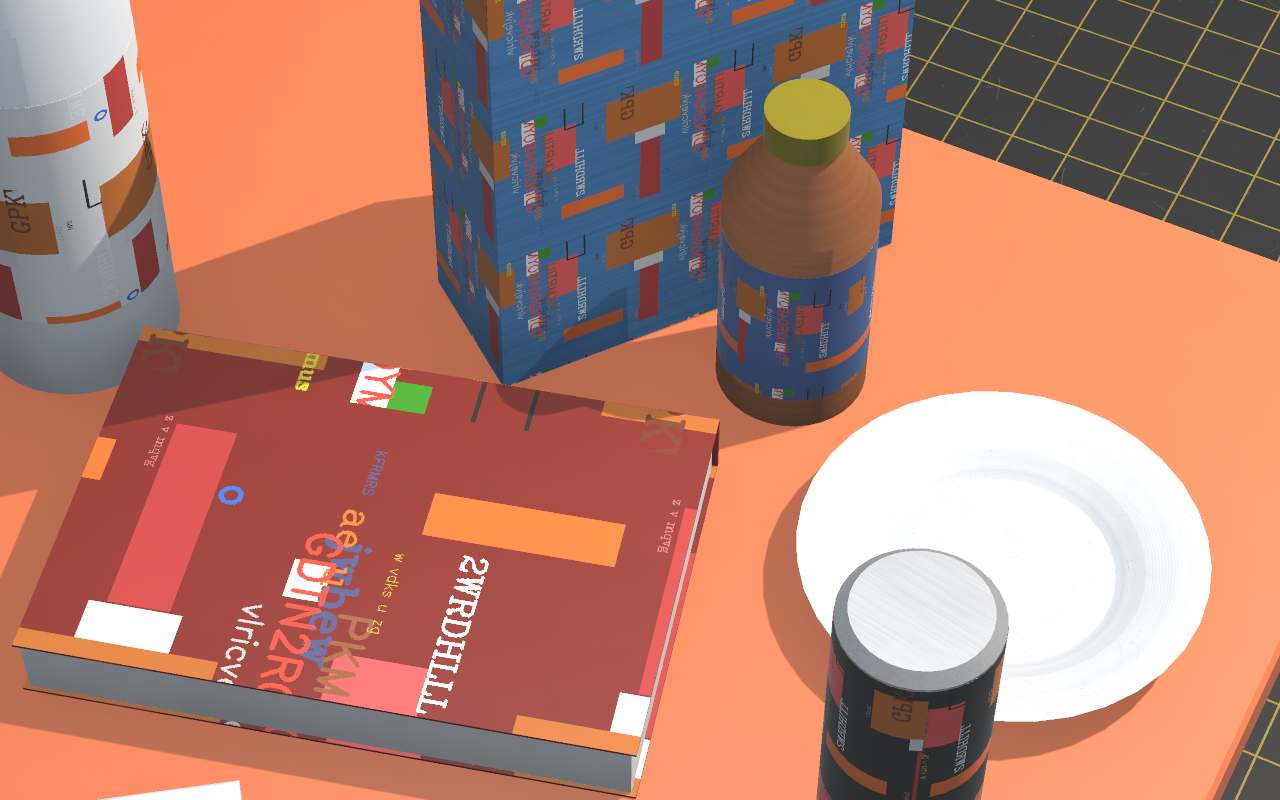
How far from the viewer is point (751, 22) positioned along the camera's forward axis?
1076mm

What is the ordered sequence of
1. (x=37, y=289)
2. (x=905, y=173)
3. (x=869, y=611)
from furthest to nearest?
(x=905, y=173) > (x=37, y=289) > (x=869, y=611)

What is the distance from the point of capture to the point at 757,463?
3.730 feet

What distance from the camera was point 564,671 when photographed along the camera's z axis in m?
1.044

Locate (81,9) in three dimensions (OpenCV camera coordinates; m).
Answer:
(-0.185, -0.130, 1.024)

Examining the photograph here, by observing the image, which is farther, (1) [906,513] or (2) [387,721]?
(1) [906,513]

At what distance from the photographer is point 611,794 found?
1044 millimetres

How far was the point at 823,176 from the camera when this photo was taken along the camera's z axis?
1.067 meters

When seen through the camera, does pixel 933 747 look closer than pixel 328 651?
Yes

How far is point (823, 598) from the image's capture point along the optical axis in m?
1.079

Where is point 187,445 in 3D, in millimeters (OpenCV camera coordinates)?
(-162, 16, 1107)

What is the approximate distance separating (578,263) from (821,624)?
0.525ft

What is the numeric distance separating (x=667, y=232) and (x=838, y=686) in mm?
252

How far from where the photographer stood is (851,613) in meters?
0.928

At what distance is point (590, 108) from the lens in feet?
3.508

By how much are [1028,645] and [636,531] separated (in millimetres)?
143

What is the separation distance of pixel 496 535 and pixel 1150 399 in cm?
25.8
